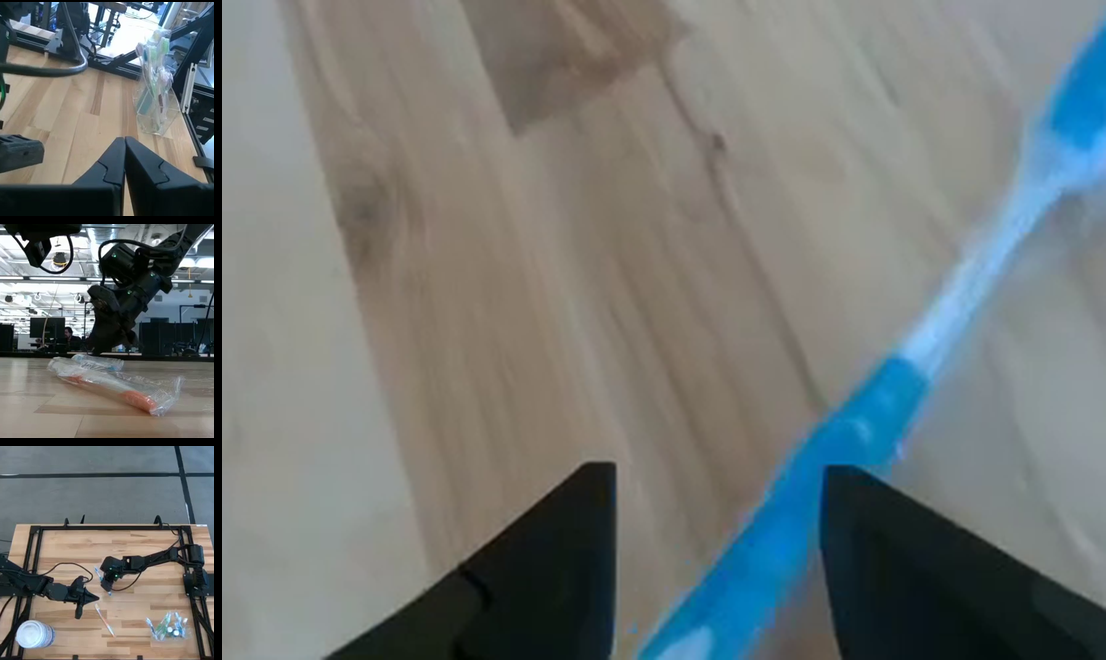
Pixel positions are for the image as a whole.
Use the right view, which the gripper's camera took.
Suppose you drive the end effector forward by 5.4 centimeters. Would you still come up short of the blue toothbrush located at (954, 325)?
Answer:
Nope
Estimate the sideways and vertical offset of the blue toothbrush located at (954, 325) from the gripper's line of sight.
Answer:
Right: 3.8 centimeters and up: 1.3 centimeters
